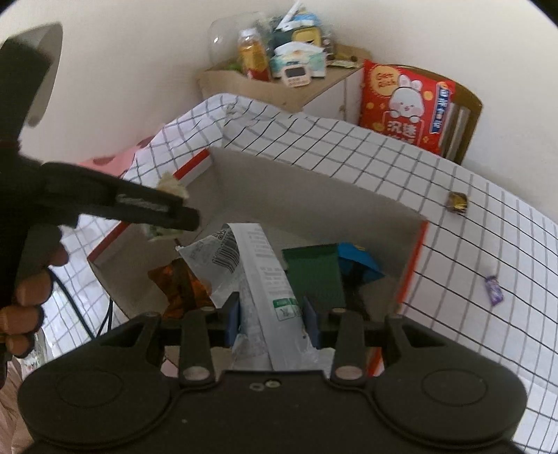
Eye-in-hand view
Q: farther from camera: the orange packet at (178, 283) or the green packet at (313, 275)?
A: the orange packet
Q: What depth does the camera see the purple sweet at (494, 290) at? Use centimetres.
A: 24.7 cm
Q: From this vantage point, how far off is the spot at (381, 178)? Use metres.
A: 0.401 m
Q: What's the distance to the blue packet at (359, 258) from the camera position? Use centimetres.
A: 24.8 cm
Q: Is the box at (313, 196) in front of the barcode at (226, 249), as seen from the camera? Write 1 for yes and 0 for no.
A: 0
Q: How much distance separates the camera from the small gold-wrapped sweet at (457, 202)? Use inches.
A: 12.7 in
